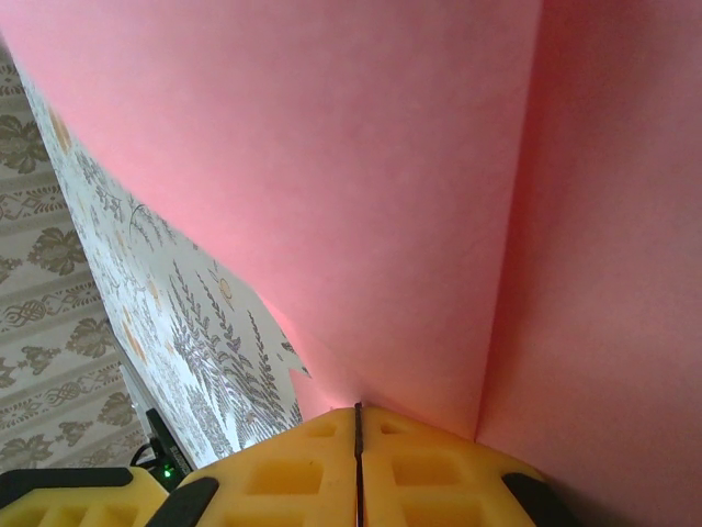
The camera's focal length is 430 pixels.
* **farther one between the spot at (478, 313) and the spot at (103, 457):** the spot at (103, 457)
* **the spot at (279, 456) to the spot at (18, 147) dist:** 61 cm
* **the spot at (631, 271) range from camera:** 4 cm
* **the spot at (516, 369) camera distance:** 6 cm
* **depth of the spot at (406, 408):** 8 cm
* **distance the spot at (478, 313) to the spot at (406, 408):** 3 cm
